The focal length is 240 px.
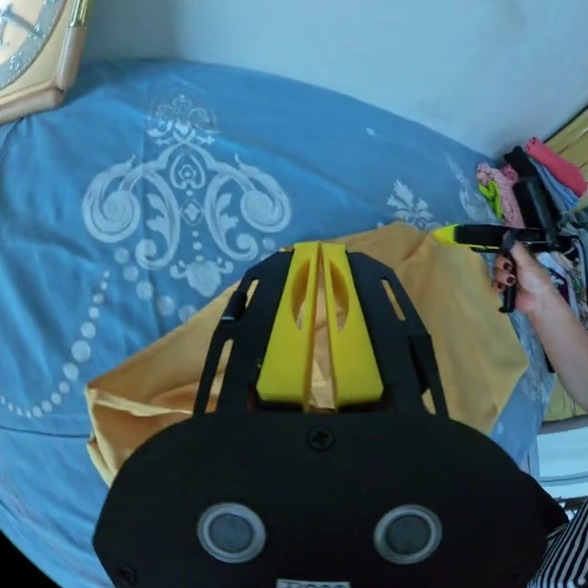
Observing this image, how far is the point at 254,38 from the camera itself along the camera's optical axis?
30.5 centimetres

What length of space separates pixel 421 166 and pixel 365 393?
633mm

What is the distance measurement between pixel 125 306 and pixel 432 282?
1.407ft

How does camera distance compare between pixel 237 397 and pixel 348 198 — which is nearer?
pixel 237 397

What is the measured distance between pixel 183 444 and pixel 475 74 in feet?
3.267

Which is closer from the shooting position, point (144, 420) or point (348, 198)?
point (144, 420)

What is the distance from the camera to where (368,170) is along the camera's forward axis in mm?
406

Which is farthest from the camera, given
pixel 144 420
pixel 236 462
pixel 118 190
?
pixel 118 190

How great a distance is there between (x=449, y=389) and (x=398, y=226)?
27.8 cm

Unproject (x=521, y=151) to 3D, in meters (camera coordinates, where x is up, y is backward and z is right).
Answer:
(0.605, -0.660, 1.027)

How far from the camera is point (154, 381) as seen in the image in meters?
0.196

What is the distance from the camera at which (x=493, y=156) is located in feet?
2.905

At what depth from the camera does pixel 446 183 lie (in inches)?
21.40

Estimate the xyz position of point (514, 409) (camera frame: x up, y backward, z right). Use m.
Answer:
(-0.288, -0.376, 0.475)

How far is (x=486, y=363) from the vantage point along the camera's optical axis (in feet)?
1.239

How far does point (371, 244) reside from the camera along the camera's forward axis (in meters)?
0.336

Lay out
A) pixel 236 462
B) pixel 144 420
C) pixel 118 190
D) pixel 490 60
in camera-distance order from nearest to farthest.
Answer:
pixel 236 462, pixel 144 420, pixel 118 190, pixel 490 60

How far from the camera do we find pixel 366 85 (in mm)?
460

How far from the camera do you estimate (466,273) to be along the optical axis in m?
0.409

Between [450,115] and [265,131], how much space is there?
758mm

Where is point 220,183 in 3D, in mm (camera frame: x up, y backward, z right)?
(138, -286, -97)

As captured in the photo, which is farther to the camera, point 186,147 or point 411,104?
point 411,104

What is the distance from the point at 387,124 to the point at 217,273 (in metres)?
0.580
